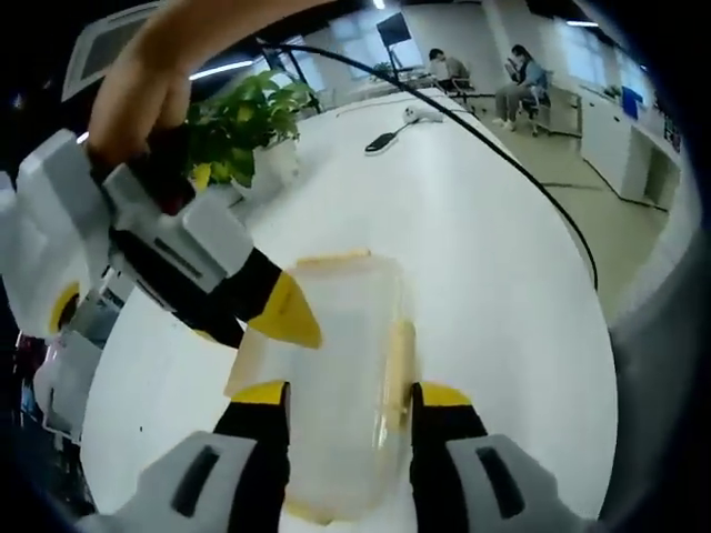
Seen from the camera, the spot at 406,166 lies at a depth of 409 millimetres.
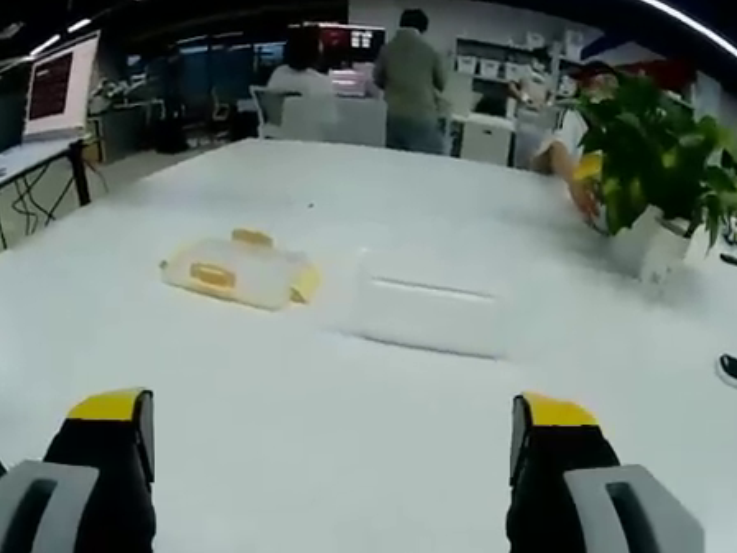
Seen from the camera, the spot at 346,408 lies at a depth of 263 millimetres.
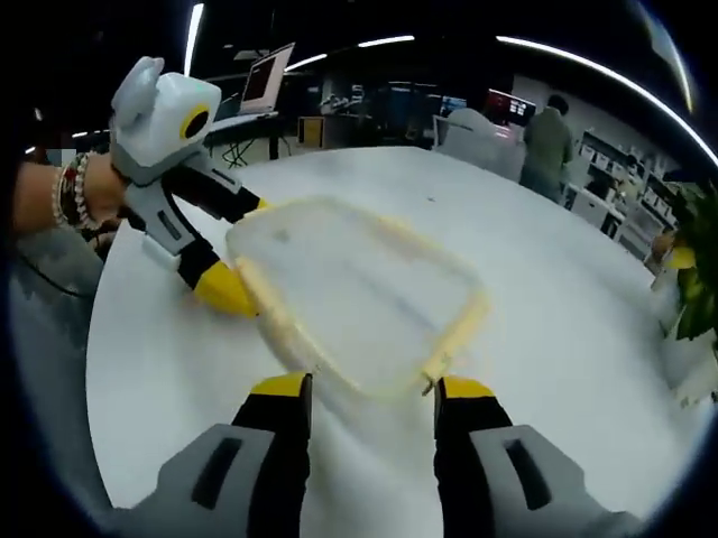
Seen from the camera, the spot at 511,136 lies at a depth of 2543 millimetres.
